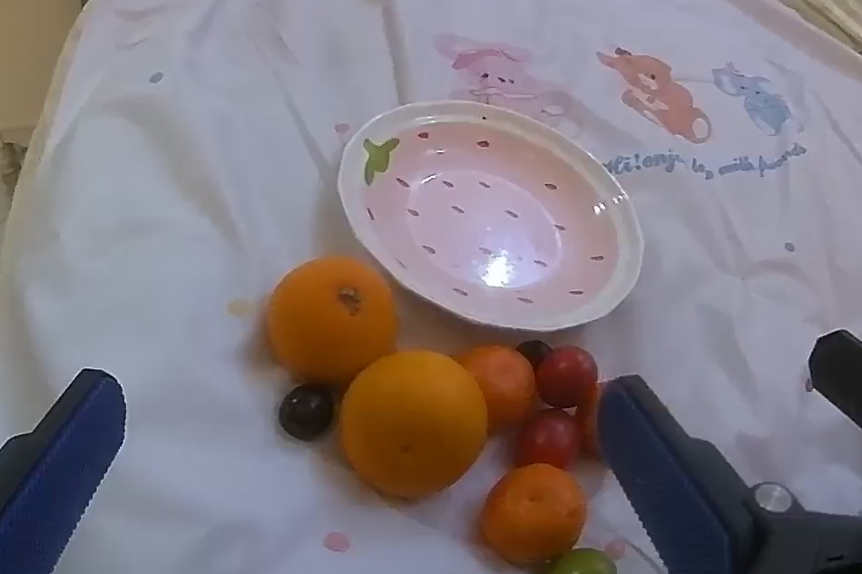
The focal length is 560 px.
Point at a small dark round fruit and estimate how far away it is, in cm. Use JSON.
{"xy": [308, 411], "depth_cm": 23.5}
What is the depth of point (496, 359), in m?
0.26
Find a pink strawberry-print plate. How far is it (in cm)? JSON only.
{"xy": [484, 210], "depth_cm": 36.7}
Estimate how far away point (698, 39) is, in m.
0.58
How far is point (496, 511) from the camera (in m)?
0.20
